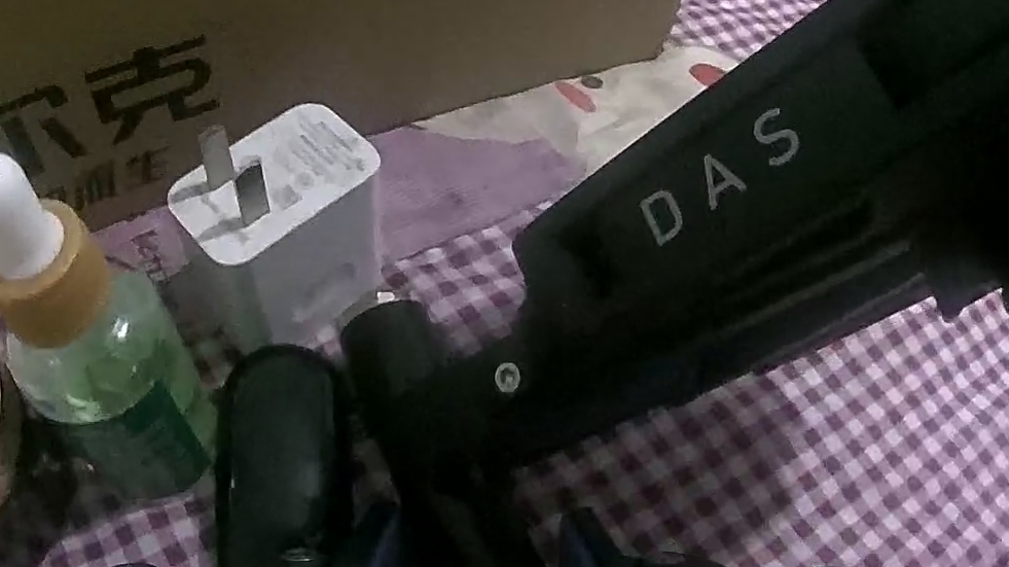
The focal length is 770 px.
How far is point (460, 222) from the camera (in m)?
0.208
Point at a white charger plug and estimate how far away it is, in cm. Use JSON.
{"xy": [278, 214], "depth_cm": 14.9}
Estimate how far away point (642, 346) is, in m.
0.099
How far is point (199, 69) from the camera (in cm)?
17.0
